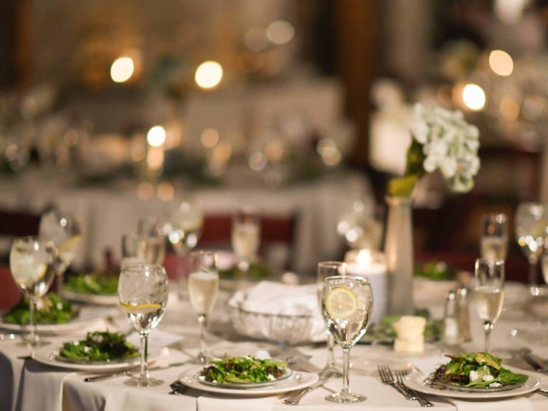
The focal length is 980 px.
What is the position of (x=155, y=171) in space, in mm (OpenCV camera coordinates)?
(-674, -192, 5606)

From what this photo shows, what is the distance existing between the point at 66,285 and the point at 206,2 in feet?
25.9

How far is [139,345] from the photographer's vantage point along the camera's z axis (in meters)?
2.29

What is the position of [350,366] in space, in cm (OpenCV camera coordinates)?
(17, 35, 213)

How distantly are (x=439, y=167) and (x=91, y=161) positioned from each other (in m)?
3.73

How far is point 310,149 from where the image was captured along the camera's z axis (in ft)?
23.3

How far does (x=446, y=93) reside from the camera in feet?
37.2

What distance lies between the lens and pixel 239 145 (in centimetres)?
720

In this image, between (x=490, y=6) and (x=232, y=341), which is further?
(x=490, y=6)

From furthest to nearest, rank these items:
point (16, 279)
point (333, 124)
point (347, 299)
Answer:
point (333, 124), point (16, 279), point (347, 299)

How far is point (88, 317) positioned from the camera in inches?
102

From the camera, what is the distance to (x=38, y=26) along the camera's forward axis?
9.52m

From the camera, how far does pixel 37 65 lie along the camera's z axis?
31.3 feet

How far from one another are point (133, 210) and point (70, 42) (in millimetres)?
5025

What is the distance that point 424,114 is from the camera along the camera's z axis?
2423 millimetres

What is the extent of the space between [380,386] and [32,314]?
0.85 meters

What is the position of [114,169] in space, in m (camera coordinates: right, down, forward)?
(-0.95, -0.21, 5.84)

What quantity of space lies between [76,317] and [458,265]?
154 cm

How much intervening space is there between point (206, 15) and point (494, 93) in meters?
3.17

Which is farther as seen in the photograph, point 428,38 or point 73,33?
point 428,38

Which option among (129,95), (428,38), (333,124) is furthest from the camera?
(428,38)

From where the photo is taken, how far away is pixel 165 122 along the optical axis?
8123 millimetres

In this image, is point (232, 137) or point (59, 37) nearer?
point (232, 137)
